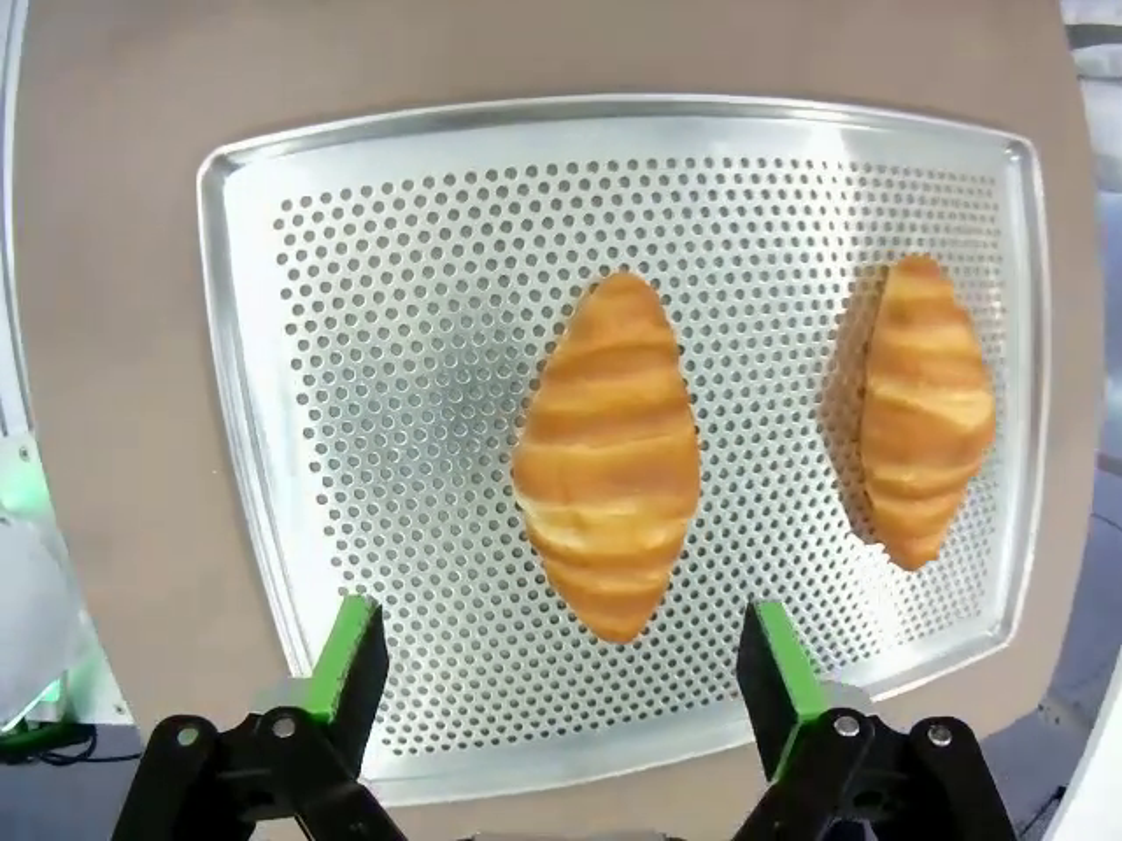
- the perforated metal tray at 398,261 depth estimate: 0.236m
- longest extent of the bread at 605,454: 0.114m
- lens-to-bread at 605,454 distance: 0.215m
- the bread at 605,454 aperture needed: 0.066m
